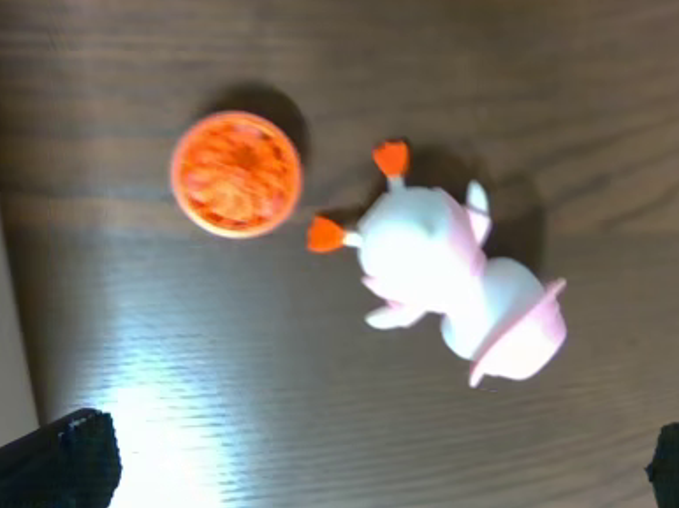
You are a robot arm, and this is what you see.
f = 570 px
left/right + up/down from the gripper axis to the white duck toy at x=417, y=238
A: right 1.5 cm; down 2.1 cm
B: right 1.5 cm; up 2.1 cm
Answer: A
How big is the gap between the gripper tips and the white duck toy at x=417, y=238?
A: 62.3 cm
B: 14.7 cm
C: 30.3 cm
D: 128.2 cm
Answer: B
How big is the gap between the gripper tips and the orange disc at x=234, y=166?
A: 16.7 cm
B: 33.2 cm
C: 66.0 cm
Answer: A
